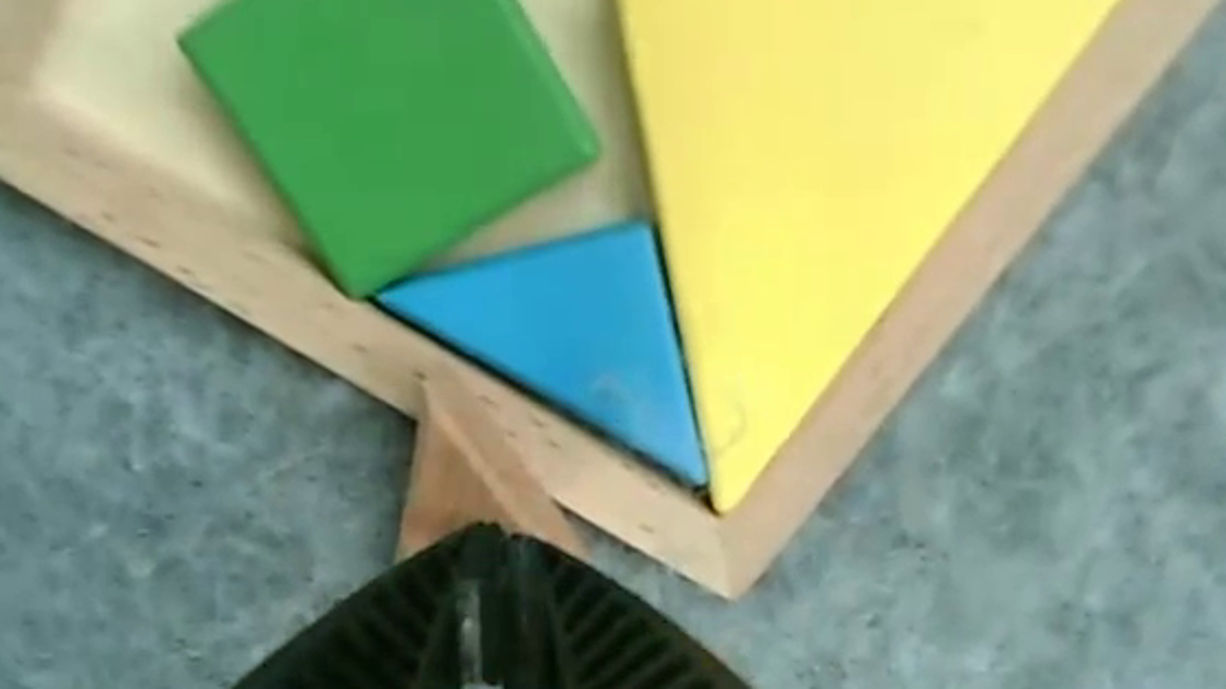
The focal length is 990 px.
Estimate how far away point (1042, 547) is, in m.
0.139
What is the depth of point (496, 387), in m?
0.123
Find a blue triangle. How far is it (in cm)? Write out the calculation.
Location: (571, 319)
Edges: (538, 394), (636, 222)
Size in pixels = sqrt((636 - 538)^2 + (394 - 222)^2) = 198 px
Real size: about 2.4 cm
Depth = focal length * real size / size in pixels = 990 * 2.4 / 198 = 12.0 cm
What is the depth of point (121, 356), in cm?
13.0
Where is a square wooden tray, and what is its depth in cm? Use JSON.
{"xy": [44, 71], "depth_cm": 11.3}
